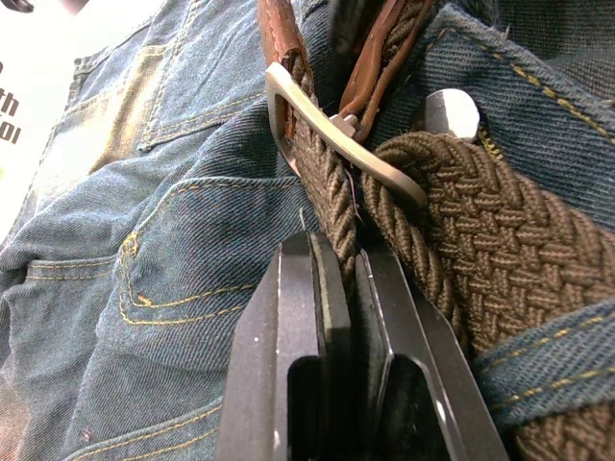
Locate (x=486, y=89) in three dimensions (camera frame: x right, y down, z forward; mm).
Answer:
(42, -32, 88)

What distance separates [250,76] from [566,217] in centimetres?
14.3

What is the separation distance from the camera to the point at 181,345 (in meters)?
0.10

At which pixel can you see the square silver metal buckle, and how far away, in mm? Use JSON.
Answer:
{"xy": [331, 140], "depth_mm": 77}

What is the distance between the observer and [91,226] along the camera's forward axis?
0.17 m

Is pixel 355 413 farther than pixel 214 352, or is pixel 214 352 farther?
pixel 214 352

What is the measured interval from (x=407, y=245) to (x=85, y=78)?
15.32 inches

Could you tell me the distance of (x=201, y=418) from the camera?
0.318ft

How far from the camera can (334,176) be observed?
0.262ft

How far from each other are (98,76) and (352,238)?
34.2cm

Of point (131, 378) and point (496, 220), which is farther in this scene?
point (131, 378)

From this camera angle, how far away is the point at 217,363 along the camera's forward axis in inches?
3.60

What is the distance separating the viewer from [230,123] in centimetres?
11.2

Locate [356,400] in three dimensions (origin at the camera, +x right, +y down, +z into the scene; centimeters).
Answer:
(0.9, 3.0, 6.5)

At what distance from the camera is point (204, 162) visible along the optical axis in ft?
0.35

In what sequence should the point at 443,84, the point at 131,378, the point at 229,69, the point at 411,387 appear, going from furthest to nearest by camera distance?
the point at 229,69 → the point at 131,378 → the point at 443,84 → the point at 411,387

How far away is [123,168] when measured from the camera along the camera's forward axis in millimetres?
193

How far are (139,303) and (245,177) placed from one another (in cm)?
4.8
